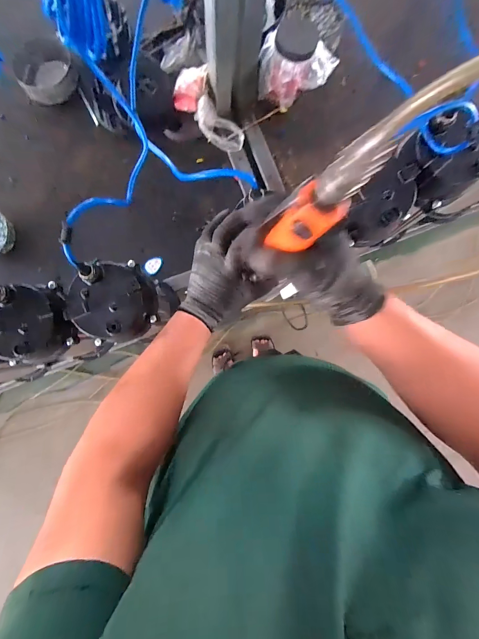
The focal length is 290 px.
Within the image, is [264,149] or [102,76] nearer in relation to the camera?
[102,76]

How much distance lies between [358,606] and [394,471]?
119 millimetres

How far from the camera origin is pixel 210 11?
46.4 centimetres

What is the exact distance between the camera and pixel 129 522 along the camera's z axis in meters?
0.280

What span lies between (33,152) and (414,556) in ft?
3.058

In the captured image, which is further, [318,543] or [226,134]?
[226,134]

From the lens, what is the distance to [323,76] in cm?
63.0

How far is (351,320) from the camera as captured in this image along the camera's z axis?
0.320 metres

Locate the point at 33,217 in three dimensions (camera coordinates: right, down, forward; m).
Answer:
(-0.499, -0.248, 0.650)

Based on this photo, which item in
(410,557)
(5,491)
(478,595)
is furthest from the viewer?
(5,491)

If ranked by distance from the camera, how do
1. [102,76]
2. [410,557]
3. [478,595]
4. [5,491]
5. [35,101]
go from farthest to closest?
[5,491] → [35,101] → [102,76] → [410,557] → [478,595]

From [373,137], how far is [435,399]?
0.274 m

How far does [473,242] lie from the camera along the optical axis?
1.644m

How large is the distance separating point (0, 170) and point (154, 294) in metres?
0.569

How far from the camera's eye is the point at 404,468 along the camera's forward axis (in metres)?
0.272

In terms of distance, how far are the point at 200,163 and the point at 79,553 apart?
2.412 feet

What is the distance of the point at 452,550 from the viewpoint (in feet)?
0.660

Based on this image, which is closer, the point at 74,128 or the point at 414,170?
the point at 414,170

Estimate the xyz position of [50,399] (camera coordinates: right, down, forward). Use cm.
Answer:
(-94.6, 39.3, 135.6)

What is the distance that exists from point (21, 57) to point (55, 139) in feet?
0.548

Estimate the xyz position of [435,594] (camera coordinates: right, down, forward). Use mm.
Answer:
(106, 152, 174)

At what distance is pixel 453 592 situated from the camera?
0.175 metres

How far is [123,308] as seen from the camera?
1.332ft
